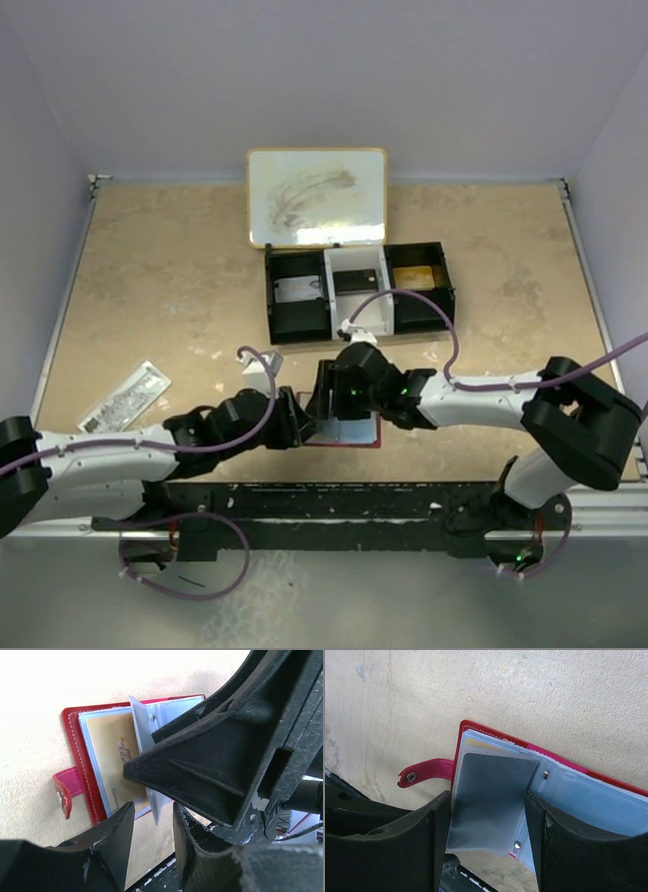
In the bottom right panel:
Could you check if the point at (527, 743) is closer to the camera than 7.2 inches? Yep.
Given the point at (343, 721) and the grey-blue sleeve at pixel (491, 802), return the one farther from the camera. The point at (343, 721).
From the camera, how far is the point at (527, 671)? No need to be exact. 5 inches.
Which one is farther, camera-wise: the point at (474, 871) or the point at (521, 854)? The point at (474, 871).
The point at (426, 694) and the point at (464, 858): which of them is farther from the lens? The point at (464, 858).
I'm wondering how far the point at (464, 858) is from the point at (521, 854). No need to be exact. 3 inches.
